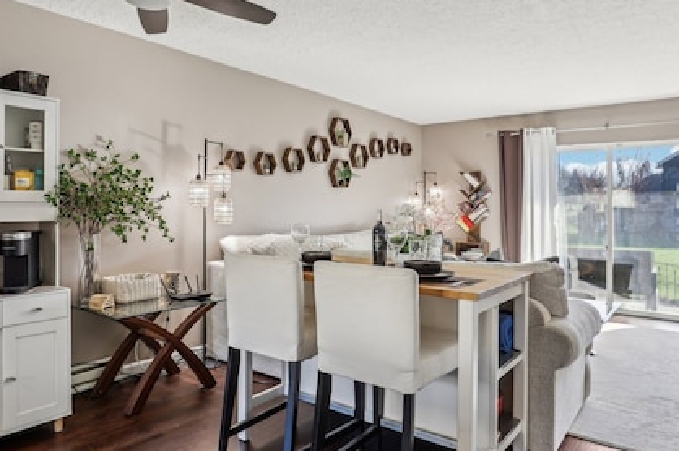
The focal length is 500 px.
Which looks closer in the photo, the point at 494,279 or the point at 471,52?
the point at 494,279

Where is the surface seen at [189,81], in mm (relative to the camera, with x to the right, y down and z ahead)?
(-1248, -1189, 3998)

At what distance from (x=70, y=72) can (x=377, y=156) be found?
403 centimetres

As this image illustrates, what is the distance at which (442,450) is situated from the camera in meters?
2.66

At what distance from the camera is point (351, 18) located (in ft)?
10.7

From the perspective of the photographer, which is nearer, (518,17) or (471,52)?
(518,17)

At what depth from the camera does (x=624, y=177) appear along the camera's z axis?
20.3ft

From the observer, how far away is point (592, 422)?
310 cm

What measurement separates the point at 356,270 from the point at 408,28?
223 cm

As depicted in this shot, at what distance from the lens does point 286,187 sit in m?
5.02

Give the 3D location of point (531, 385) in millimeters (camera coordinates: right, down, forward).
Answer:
(995, 832, 2667)

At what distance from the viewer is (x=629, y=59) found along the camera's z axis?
423cm

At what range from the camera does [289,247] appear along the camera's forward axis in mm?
4032

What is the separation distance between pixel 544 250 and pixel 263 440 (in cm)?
491

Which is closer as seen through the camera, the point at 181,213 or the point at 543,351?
the point at 543,351

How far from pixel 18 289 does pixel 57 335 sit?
33 cm

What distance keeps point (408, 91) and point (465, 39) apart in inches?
66.5

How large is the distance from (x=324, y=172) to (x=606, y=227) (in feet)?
11.7

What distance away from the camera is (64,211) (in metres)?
3.05

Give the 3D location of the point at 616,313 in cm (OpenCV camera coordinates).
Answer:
(331, 106, 621)

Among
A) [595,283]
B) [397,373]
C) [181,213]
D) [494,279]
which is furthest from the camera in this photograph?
[595,283]

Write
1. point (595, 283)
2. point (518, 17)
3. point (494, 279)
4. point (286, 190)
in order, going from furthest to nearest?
point (595, 283), point (286, 190), point (518, 17), point (494, 279)

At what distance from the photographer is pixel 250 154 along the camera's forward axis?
4.59 metres
